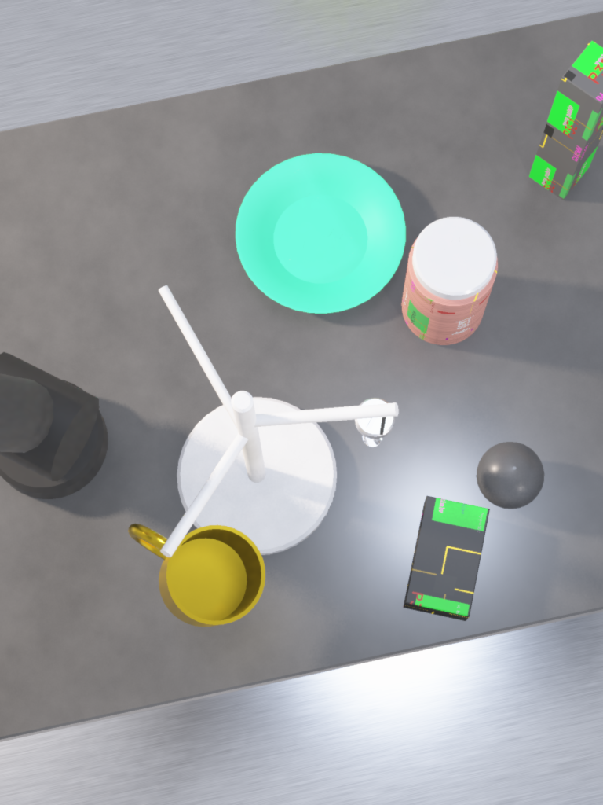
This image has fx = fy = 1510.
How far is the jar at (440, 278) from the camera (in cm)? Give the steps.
Physical span ~ 7.0 cm
Endpoints: (407, 267), (489, 294)
Span in pixels = sqrt((489 - 407)**2 + (294 - 267)**2) = 86 px
Depth = focal length * physical span / span in pixels = 1510 * 7.0 / 86 = 122.9 cm
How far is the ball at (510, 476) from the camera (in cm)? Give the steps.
Physical span ~ 5.6 cm
Endpoints: (510, 442), (510, 509)
Span in pixels = 509 - 442 = 67 px
Depth = focal length * physical span / span in pixels = 1510 * 5.6 / 67 = 126.2 cm
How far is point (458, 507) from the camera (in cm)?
126.3
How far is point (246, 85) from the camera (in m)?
1.40
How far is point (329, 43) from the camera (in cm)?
221.7
